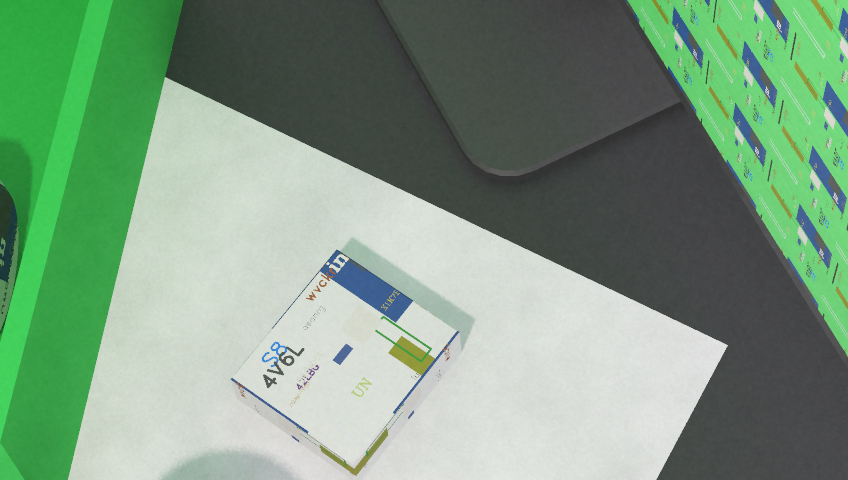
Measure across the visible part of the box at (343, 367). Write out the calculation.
Real size ≈ 8.5 cm
Edge pixels: (290, 435), (402, 293)
Size in pixels = √((402 − 290)² + (435 − 293)²) = 181 px
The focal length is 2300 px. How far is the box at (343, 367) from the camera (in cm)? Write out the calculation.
Depth = focal length × real size / size in pixels = 2300 × 8.5 / 181 = 108.0 cm
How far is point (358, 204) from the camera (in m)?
1.142
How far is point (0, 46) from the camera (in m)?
1.187
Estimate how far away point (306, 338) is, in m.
1.083
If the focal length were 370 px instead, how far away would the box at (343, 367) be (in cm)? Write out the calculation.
Depth = focal length × real size / size in pixels = 370 × 8.5 / 181 = 17.4 cm
